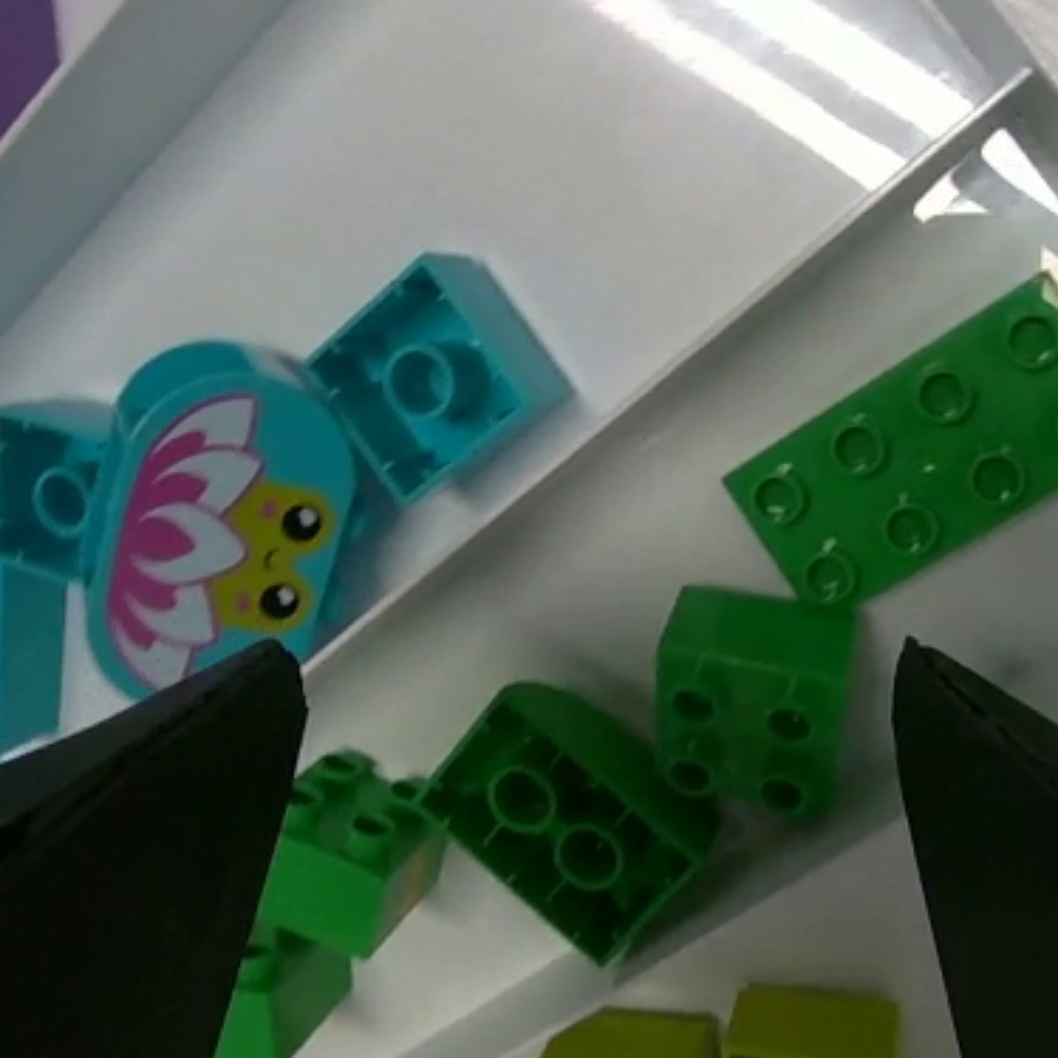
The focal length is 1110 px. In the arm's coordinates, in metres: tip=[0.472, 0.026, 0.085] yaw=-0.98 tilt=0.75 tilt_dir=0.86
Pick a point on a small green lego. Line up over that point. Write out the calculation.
Small green lego: at (807, 1053)
Where the gripper would land: (674, 596)
Gap right in the picture ≈ 0.026 m
Gap up in the picture ≈ -0.083 m
Picture right, in the arm's axes = (cos(yaw), sin(yaw)) = (cos(-0.98), sin(-0.98)) = (0.557, -0.830)
Picture up, in the arm's axes = (-sin(yaw), cos(yaw)) = (0.830, 0.557)
Move = gap right * picture right + gap up * picture up = 0.026 * (0.557, -0.830) + (-0.083) * (0.830, 0.557) = (-0.054, -0.068) m
New position = tip + move = (0.472, 0.026) + (-0.054, -0.068) = (0.418, -0.042) m
Distance to move = sqrt((-0.054)^2 + (-0.068)^2) = 0.087 m
Lined up before the move (within 0.02 m)? 0.087 >= 0.02, so no
